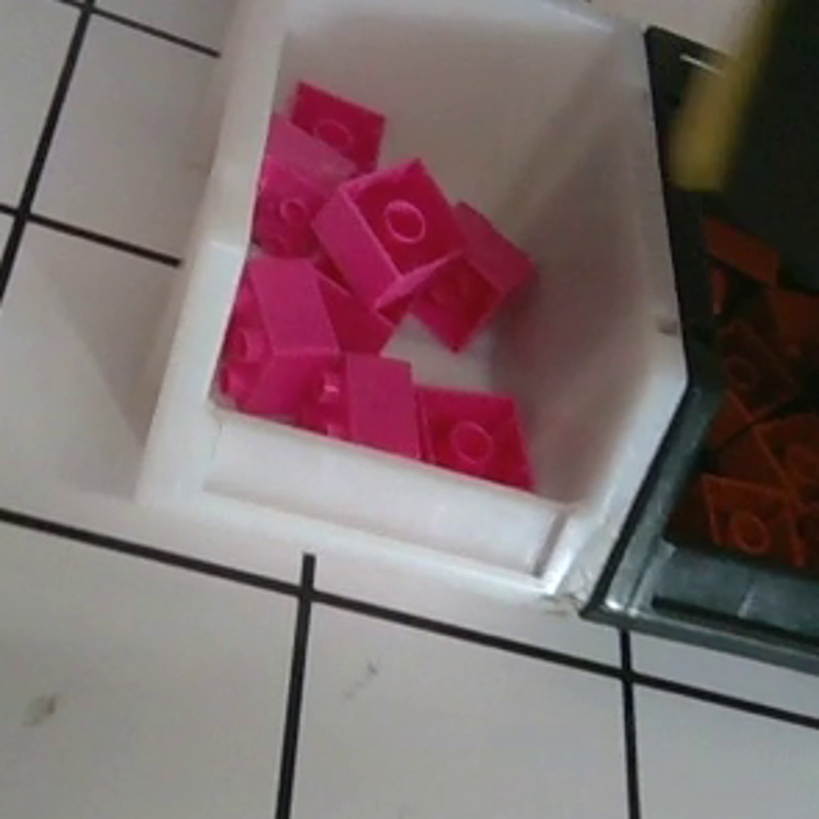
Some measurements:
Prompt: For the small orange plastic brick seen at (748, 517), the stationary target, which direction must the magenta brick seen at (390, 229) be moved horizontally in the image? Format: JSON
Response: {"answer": "right"}

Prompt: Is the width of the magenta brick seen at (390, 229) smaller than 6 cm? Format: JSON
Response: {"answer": true}

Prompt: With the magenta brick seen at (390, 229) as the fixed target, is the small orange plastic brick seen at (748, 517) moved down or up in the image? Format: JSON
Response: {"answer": "up"}

